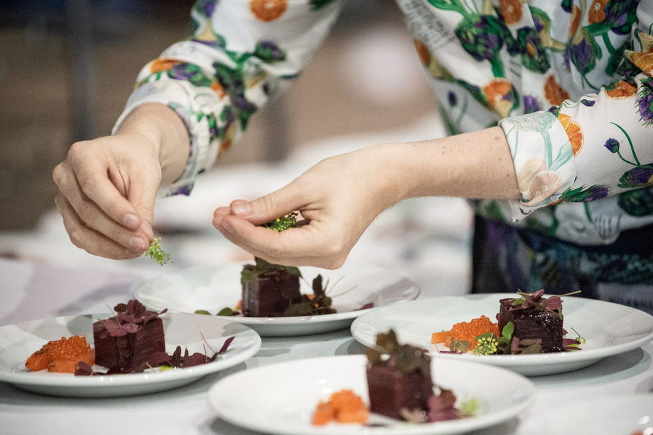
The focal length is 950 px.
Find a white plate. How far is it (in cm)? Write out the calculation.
Position in the image: (229, 292)
Endpoints: (133, 292), (418, 295)
Span in the image = √((418 − 133)² + (295 − 292)²) = 285 px
Physical span ≈ 29.4 cm
Depth = focal length × physical span / span in the image = 950 × 29.4 / 285 = 98.0 cm
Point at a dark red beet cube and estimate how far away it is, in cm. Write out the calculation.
Position in the image: (130, 346)
Endpoints: (95, 351), (164, 342)
Span in the image = √((164 − 95)² + (351 − 342)²) = 70 px
Physical span ≈ 5.7 cm
Depth = focal length × physical span / span in the image = 950 × 5.7 / 70 = 77.4 cm
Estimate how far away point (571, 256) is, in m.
1.022
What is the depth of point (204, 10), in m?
1.102
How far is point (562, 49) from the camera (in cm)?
93.5
